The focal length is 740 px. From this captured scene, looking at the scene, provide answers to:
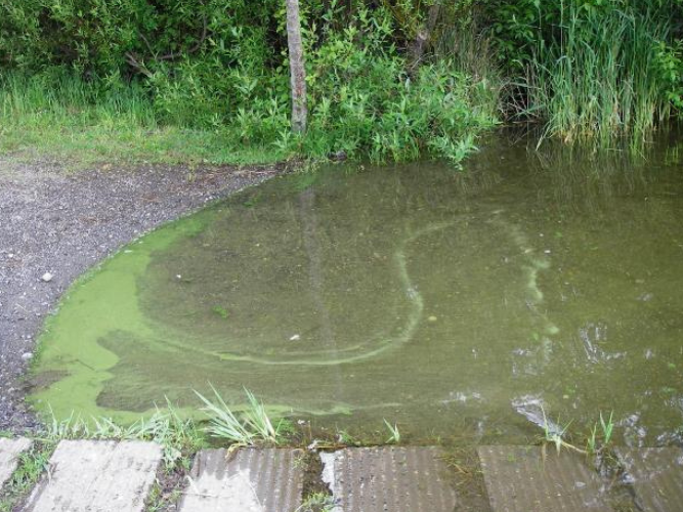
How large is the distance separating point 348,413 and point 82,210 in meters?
2.71

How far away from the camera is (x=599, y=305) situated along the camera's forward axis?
3.52 m

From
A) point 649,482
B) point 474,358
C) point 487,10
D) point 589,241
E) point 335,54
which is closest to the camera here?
point 649,482

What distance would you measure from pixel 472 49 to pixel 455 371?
4221 millimetres

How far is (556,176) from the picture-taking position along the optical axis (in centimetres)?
534

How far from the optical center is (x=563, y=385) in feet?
9.78

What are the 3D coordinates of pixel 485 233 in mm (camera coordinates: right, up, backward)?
(851, 130, -4361)

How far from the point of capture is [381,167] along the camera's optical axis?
5.64 m

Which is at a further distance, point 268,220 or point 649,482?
point 268,220

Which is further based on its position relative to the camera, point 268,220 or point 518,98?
point 518,98

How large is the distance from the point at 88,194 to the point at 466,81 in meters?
3.24

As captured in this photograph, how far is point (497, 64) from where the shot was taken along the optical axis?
6.77 metres

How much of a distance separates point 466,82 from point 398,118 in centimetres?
99

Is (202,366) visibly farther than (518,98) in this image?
No

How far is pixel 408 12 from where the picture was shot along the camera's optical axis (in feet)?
19.5

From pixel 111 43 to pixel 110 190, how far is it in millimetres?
1889

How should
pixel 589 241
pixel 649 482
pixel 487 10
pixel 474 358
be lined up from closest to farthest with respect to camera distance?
pixel 649 482
pixel 474 358
pixel 589 241
pixel 487 10

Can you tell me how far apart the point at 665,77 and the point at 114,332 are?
15.9ft

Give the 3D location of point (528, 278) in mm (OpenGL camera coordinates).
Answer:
(965, -113, -3809)

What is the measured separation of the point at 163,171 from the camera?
5.47m

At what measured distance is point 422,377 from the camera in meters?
3.05

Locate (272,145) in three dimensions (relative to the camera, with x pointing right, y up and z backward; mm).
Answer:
(-546, 876, -5903)

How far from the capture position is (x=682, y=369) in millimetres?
3032
